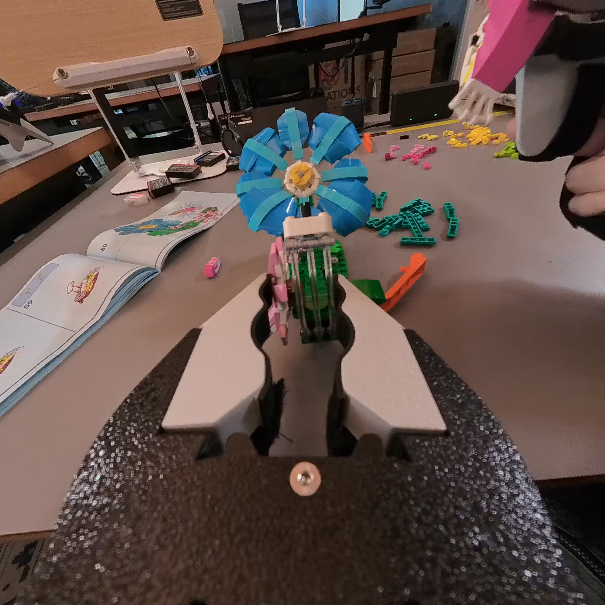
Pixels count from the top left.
[INFO] real distance the spot at (582, 458) to the spot at (459, 369): 2.4 in.
[INFO] the spot at (442, 69) camera distance: 125.6 in.
[INFO] the spot at (155, 322) camera range: 8.8 in.
[INFO] line length the spot at (585, 391) to the spot at (576, 342): 1.4 in.
[INFO] deeper of the spot at (582, 458) and the spot at (576, 342): The spot at (576, 342).
